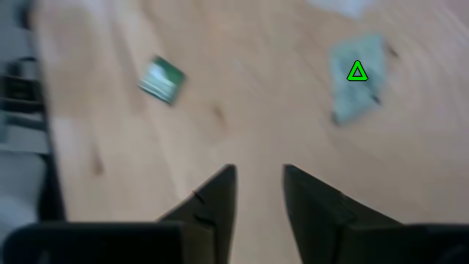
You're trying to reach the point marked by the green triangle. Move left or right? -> right
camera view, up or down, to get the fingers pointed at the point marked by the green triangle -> up
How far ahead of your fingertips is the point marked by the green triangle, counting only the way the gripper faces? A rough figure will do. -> approximately 61 mm
